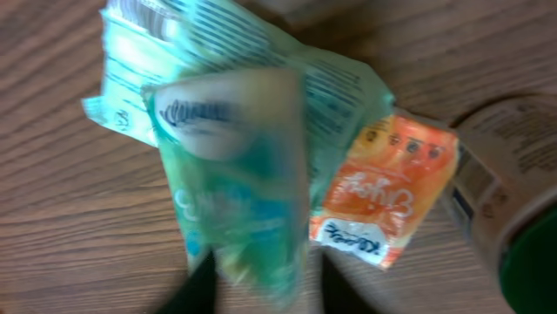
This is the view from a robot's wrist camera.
Moving a pointer leftward across the image, is the orange packet at (395, 173) reached after the green packet at (227, 116)?
no
If I add a logo on one half, which half makes it overlap the orange packet at (395, 173), right or left?
right
Picture a shutter sliding down over the image from the top. Which gets covered first: the orange packet at (395, 173) or the green packet at (227, 116)?
the green packet
Reading the photo row by row from the bottom, which of the green packet at (227, 116) or the orange packet at (395, 173) would you reach first?
the orange packet
